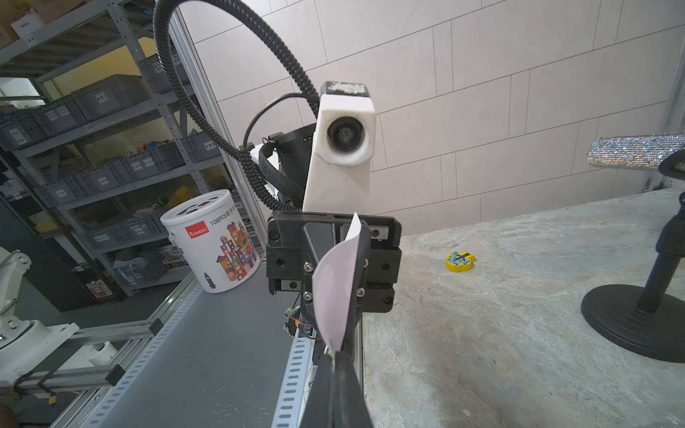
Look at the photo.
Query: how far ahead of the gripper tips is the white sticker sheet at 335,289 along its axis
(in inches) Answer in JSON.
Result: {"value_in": 0.5}
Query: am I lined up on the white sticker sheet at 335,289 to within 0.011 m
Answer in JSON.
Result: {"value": false}
